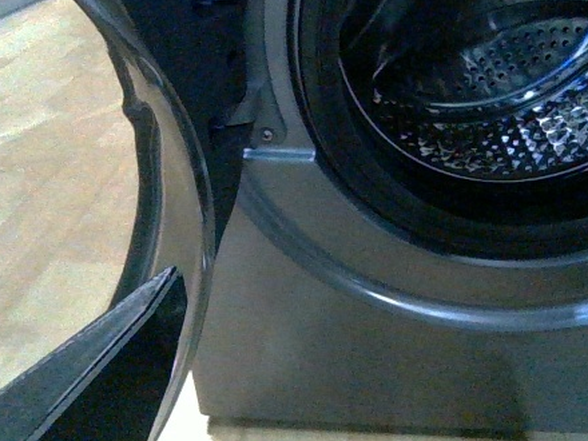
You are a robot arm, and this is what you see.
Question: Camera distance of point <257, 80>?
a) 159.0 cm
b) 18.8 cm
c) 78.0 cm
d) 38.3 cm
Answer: d) 38.3 cm

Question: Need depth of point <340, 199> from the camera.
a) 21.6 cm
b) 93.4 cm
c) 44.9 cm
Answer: c) 44.9 cm

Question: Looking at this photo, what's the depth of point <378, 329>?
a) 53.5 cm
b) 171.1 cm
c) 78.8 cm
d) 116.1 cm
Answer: a) 53.5 cm

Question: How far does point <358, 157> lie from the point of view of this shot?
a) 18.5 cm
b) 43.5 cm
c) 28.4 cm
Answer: b) 43.5 cm

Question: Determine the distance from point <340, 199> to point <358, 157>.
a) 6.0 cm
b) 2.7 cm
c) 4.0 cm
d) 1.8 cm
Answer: c) 4.0 cm

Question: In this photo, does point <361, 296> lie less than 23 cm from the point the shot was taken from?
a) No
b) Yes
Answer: a) No

